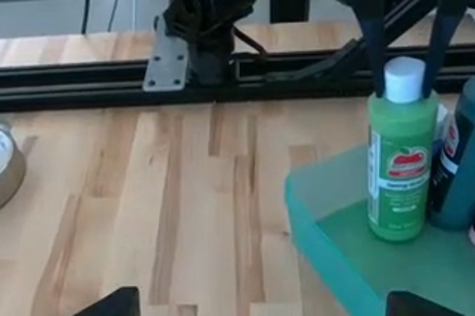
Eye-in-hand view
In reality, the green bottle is 4 centimeters wide.
